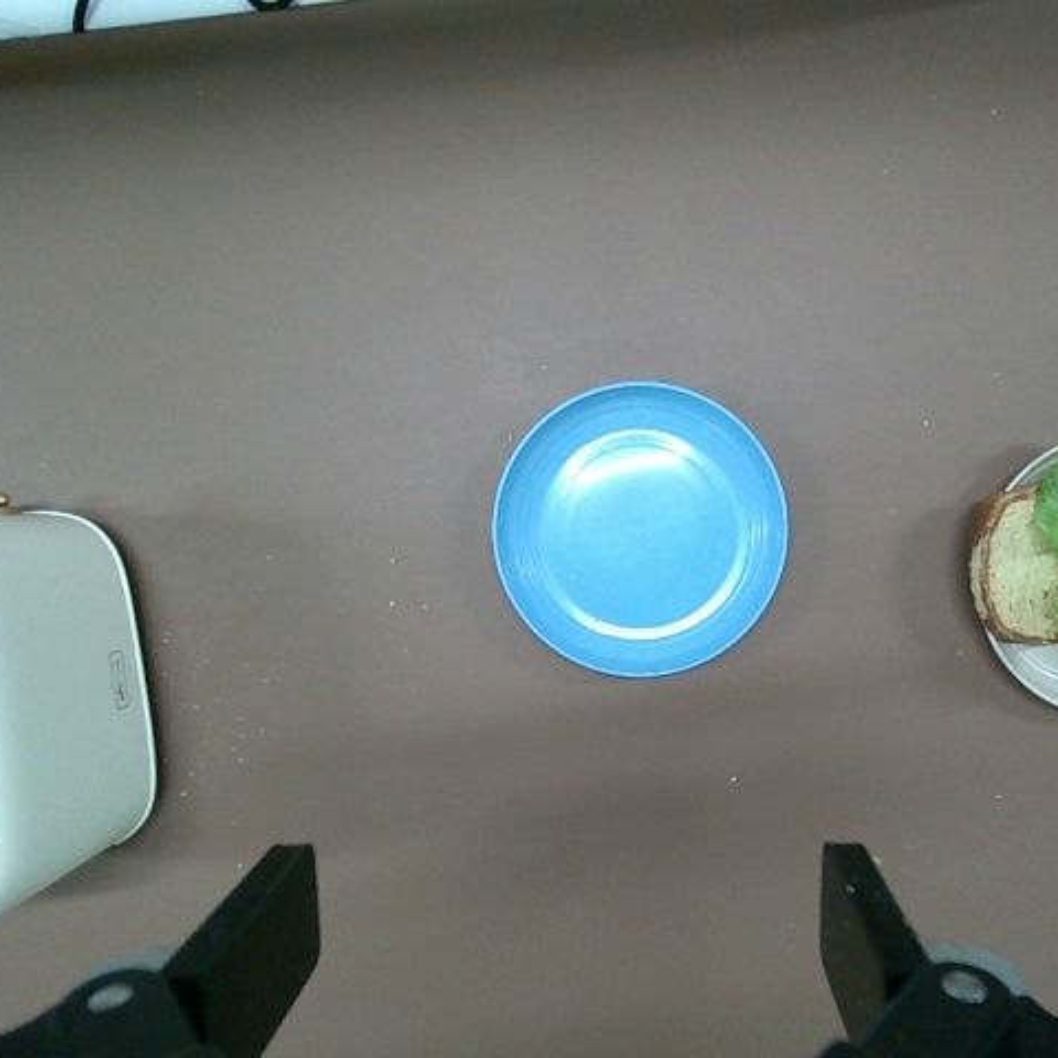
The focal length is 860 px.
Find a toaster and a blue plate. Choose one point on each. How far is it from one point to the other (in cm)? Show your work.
Toaster: at (34, 737), depth ≈ 46.6 cm
Blue plate: at (642, 501), depth ≈ 59.2 cm
Gap in the image plane ≈ 36.3 cm
Depth gap = 59.2 − 46.6 = 12.6 cm
Total distance = √(gap in the image plane² + depth gap²) = √(36.3² + 12.6²) = 38.4 cm
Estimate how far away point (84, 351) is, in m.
0.587
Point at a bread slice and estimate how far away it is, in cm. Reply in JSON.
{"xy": [1019, 574], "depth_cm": 56.6}
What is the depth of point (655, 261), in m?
0.596
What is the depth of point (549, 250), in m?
0.593
